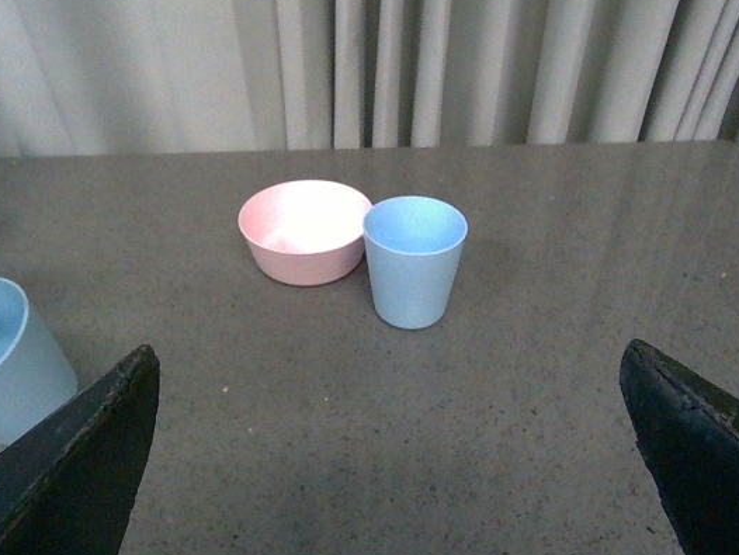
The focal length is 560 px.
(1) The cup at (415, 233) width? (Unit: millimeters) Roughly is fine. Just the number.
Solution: 65
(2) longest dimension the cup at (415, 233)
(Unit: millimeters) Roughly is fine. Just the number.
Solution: 104
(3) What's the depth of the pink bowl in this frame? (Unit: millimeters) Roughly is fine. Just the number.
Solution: 550
